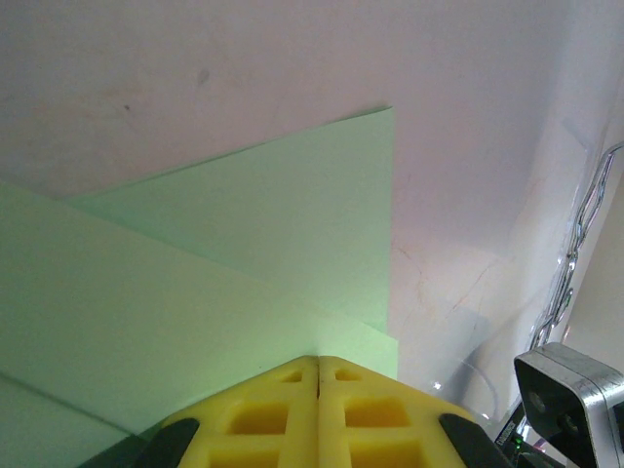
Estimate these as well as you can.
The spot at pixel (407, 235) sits 0.108 m from the camera.
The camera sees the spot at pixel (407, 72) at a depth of 0.085 m.
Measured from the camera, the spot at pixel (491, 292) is 0.195 m away.
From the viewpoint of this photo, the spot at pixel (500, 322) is 0.234 m away.
